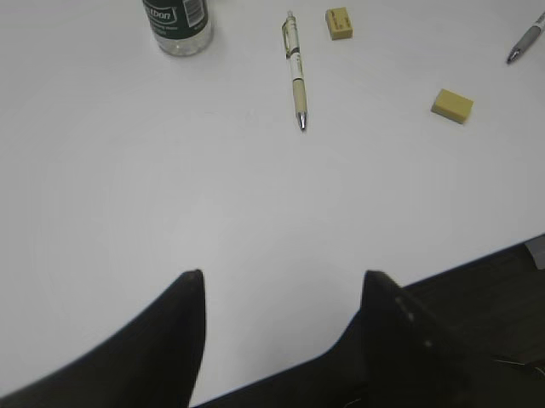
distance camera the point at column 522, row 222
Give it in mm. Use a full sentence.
The point at column 522, row 222 appears at a camera distance of 349 millimeters.

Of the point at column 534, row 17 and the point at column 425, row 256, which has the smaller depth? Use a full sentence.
Between the point at column 425, row 256 and the point at column 534, row 17, the nearer to the camera turns out to be the point at column 425, row 256.

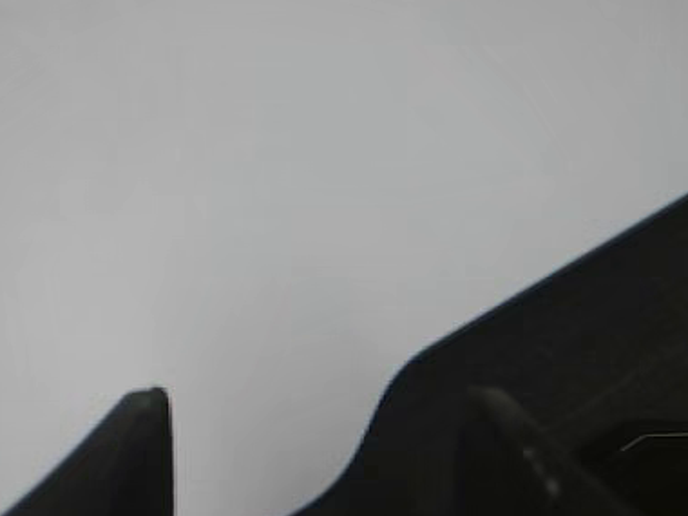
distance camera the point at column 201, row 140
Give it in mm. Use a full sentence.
The point at column 201, row 140 appears at a camera distance of 346 millimeters.

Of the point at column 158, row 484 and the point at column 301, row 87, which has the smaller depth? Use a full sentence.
Between the point at column 301, row 87 and the point at column 158, row 484, the nearer to the camera turns out to be the point at column 158, row 484.

